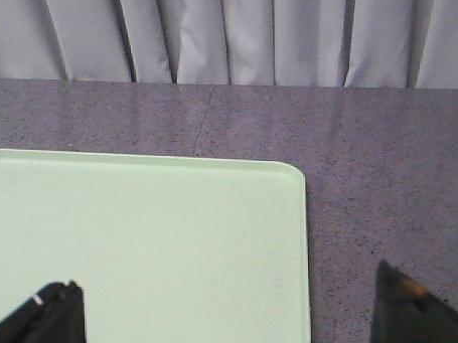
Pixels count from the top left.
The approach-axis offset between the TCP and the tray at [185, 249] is 29 centimeters.
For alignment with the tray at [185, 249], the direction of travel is left.
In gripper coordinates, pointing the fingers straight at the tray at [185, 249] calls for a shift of 3 centimeters to the left and 14 centimeters down.
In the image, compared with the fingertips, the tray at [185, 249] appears higher.
